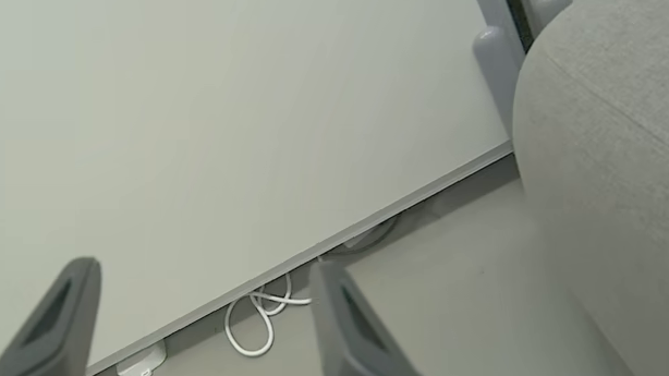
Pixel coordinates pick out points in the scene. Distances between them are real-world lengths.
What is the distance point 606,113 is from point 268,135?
449 mm

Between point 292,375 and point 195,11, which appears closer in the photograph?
point 195,11

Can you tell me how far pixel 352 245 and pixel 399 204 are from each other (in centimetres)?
13.5

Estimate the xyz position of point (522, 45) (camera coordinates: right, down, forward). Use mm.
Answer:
(234, -181, 776)

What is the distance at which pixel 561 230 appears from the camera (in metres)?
0.460

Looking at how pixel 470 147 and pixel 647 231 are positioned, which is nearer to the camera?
pixel 647 231

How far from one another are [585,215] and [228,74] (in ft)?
1.476

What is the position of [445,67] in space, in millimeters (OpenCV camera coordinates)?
(135, -153, 751)

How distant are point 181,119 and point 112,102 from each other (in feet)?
0.301

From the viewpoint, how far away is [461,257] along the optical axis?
2.641 ft

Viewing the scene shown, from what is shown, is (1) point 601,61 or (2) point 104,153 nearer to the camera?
(1) point 601,61

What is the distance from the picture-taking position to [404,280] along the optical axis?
0.816 m

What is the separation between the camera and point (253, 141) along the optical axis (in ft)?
2.413

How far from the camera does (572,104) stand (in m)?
0.399

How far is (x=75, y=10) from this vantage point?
60.7cm

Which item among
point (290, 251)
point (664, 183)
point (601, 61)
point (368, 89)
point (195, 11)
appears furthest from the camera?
point (290, 251)

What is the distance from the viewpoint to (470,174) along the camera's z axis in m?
0.924

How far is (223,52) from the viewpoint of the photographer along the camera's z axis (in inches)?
26.48

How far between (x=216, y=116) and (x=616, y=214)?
1.610 ft

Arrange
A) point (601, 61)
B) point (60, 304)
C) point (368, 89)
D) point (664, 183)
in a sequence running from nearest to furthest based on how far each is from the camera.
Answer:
point (60, 304) → point (664, 183) → point (601, 61) → point (368, 89)

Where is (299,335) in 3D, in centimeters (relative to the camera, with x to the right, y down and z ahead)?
(-5.4, 22.8, 82.0)

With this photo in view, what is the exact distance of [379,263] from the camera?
2.849 feet

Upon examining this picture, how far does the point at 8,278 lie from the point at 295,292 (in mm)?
473
